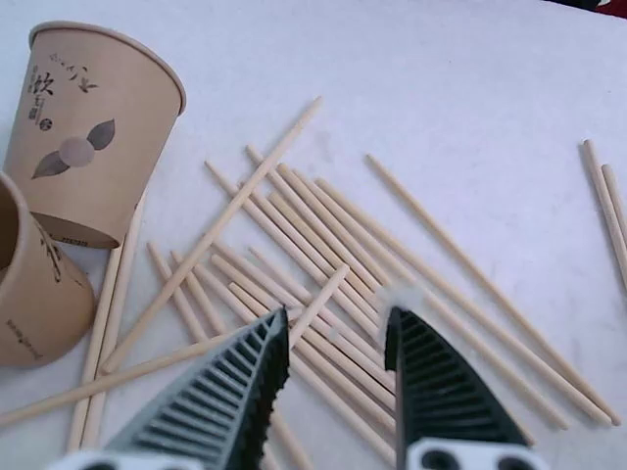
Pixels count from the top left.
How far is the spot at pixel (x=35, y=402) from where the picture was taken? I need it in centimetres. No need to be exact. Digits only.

17

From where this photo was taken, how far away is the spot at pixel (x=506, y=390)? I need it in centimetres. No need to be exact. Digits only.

20

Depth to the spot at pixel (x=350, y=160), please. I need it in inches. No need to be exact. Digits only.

9

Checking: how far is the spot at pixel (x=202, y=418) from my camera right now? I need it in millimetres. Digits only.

90

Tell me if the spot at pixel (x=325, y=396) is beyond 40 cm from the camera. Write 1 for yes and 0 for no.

0

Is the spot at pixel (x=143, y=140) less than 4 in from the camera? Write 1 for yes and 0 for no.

0

